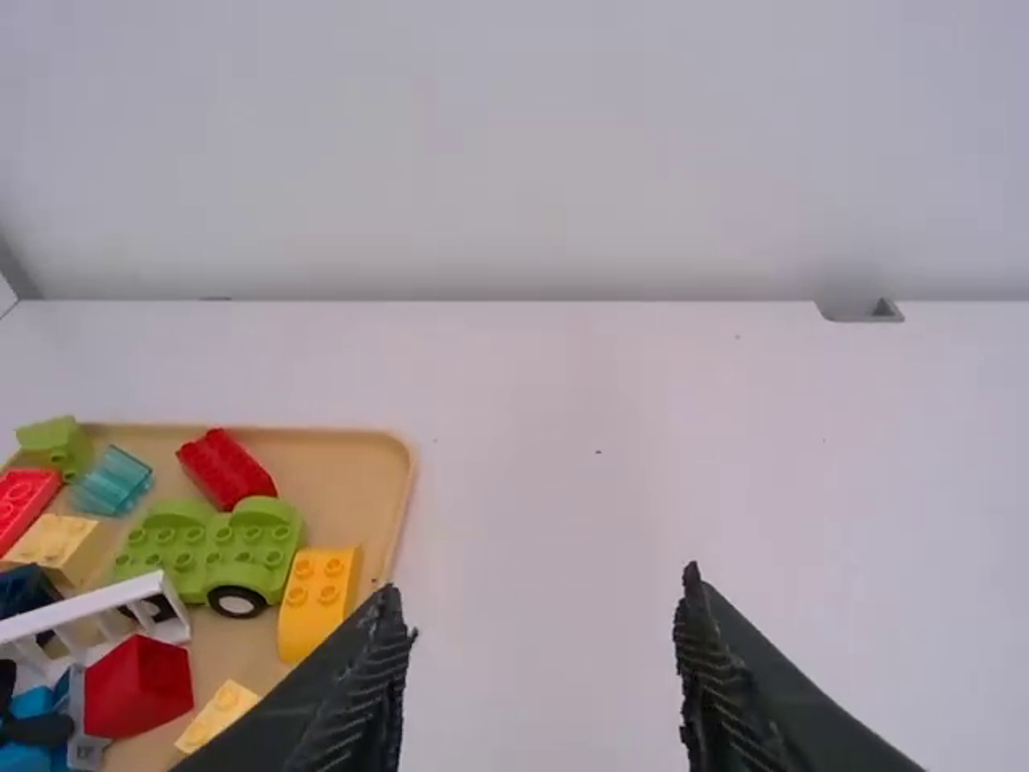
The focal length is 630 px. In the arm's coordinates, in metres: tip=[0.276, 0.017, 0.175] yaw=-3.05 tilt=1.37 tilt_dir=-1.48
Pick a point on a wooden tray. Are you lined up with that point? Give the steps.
Wooden tray: pixel (367, 481)
Spot straight below the gripper: below the picture
Offset right in the picture ≈ -0.107 m
Offset up in the picture ≈ 0.225 m
Picture right, in the arm's axes = (cos(yaw), sin(yaw)) = (cos(-3.05), sin(-3.05)) = (-0.996, -0.091)
Picture up, in the arm's axes = (-sin(yaw), cos(yaw)) = (0.091, -0.996)
Move = offset right × picture right + offset up × picture up = -0.107 × (-0.996, -0.091) + 0.225 × (0.091, -0.996) = (0.127, -0.214) m
New position = tip + move = (0.276, 0.017) + (0.127, -0.214) = (0.403, -0.197) m
Distance to move = √(0.127² + (-0.214)²) = 0.249 m
Lined up (within 0.02 m)? 0.249 ≥ 0.02, so no
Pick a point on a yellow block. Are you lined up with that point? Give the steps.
Yellow block: pixel (320, 602)
Spot straight below the gripper: below the picture
Offset right in the picture ≈ -0.109 m
Offset up in the picture ≈ 0.128 m
Picture right, in the arm's axes = (cos(yaw), sin(yaw)) = (cos(-3.05), sin(-3.05)) = (-0.996, -0.091)
Picture up, in the arm's axes = (-sin(yaw), cos(yaw)) = (0.091, -0.996)
Move = offset right × picture right + offset up × picture up = -0.109 × (-0.996, -0.091) + 0.128 × (0.091, -0.996) = (0.120, -0.118) m
New position = tip + move = (0.276, 0.017) + (0.120, -0.118) = (0.396, -0.101) m
Distance to move = √(0.120² + (-0.118)²) = 0.168 m
Lined up (within 0.02 m)? 0.168 ≥ 0.02, so no
